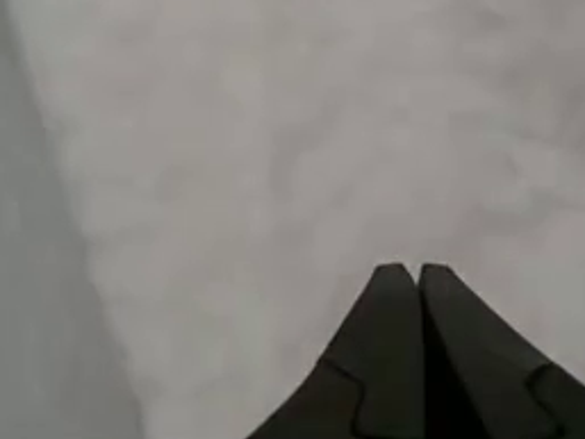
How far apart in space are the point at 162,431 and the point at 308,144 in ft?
0.232

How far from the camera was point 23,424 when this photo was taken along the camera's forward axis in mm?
168

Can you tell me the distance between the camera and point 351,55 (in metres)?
0.175

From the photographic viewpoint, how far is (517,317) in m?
0.154

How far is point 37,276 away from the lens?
0.175 meters

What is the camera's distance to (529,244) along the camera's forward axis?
0.514 ft

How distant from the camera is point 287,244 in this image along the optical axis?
6.54 inches

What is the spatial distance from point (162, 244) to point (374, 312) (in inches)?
3.68

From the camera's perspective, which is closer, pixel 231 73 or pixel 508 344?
pixel 508 344

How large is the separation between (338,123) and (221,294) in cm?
4.7

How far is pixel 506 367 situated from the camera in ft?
0.237

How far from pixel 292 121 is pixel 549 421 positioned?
12.1 centimetres

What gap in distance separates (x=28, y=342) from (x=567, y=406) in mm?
137

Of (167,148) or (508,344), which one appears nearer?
(508,344)

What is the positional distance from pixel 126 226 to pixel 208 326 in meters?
0.031

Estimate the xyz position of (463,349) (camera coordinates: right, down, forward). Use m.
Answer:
(0.018, 0.014, 0.077)

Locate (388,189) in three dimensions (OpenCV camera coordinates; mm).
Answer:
(22, -7, 165)

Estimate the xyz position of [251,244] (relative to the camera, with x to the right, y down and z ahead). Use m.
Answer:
(-0.009, 0.005, 0.168)

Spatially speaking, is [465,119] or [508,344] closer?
[508,344]

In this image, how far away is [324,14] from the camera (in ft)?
0.586

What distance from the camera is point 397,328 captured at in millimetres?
82
